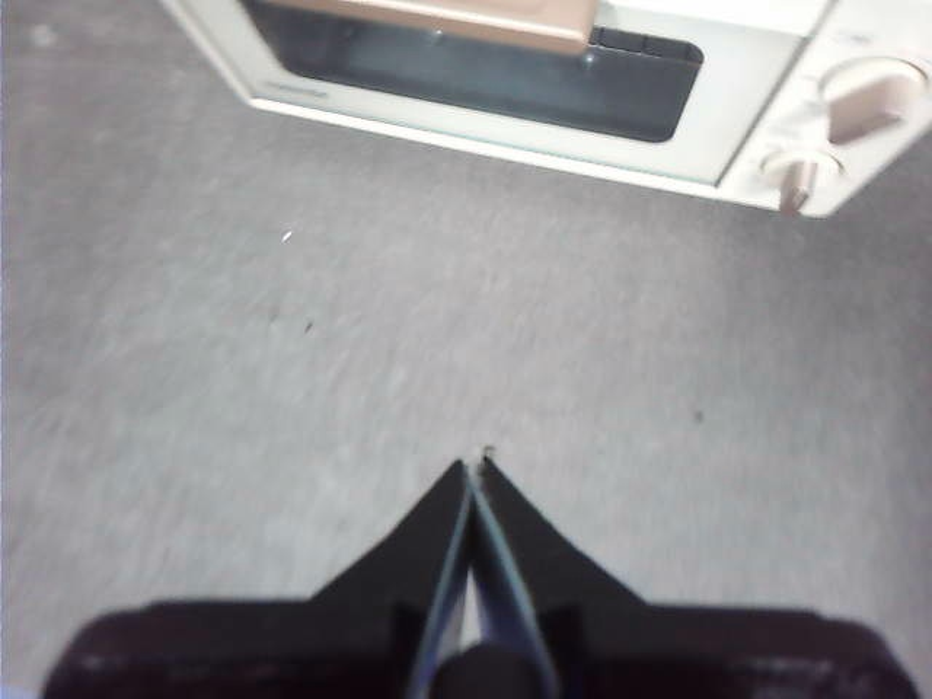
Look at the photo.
Ignoring left-right and up-down, how far ahead of the fingers along the gripper's axis is the beige bar handle seen at [551, 25]?
5.8 inches
How far above or below the gripper's pointing line does the beige bar handle seen at [551, 25] sit in the in-hand camera?
up 3.7 inches
The beige bar handle seen at [551, 25] sideways from the fingers: how far?
right 1.1 inches
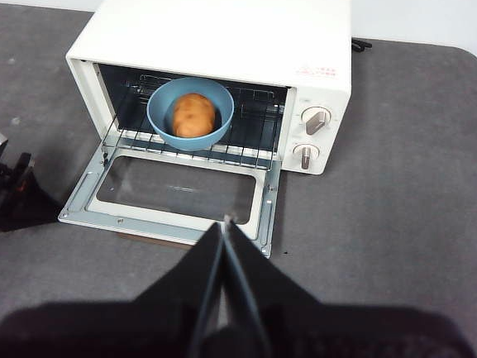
Ignoring left-right and up-down, how far ahead of the fingers along the gripper's axis is the blue bowl seen at [159, 107]?
15.9 inches
How far above or below the gripper's pointing line does the oven seen at [274, 45] sit in the in-hand camera?
up 1.3 inches
The orange-brown potato seen at [193, 121] sideways from the fingers: how far?
left 1.7 inches
